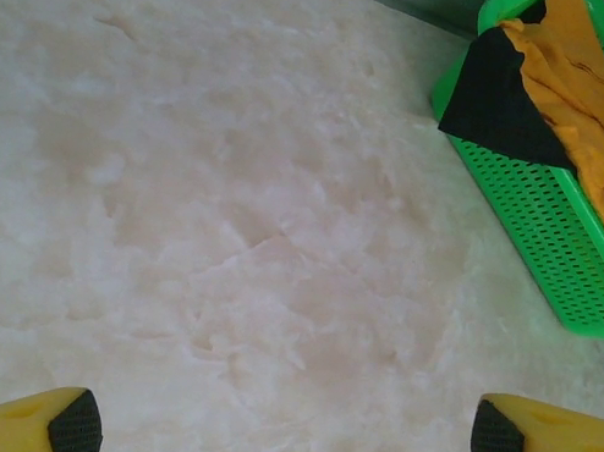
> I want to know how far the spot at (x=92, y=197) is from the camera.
It's roughly 28.2 centimeters from the lens.
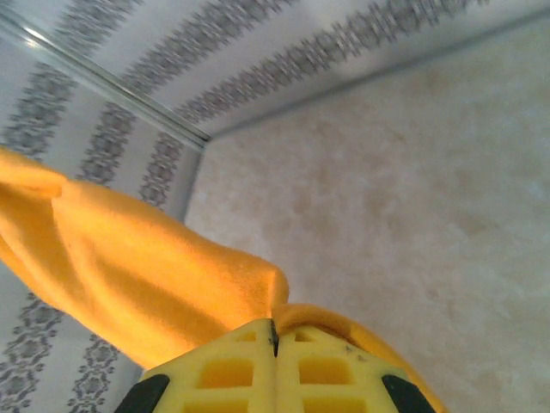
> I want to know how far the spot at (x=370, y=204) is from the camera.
It's roughly 47.2 centimeters from the lens.
